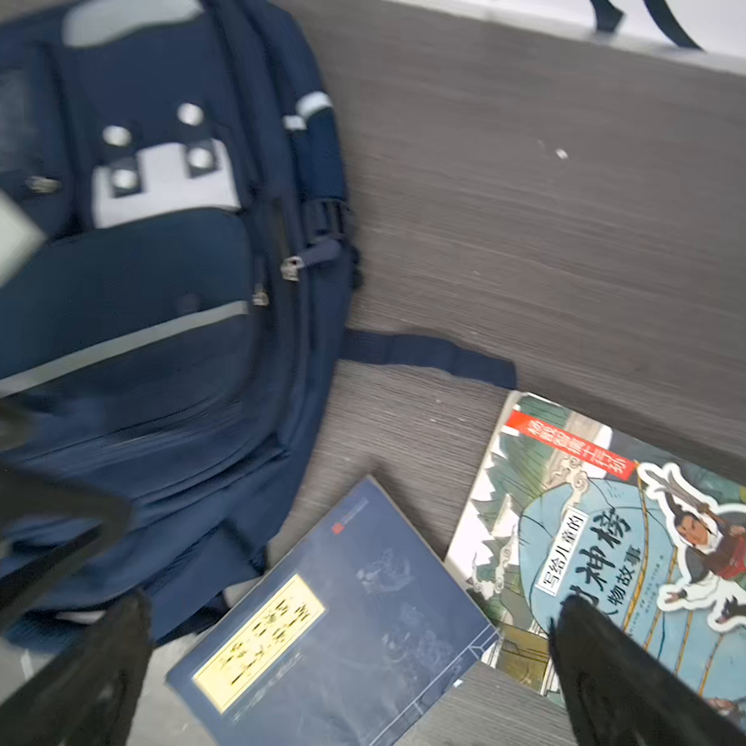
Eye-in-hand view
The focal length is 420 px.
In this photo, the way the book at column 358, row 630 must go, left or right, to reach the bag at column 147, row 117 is left.
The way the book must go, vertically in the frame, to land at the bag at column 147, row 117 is up.
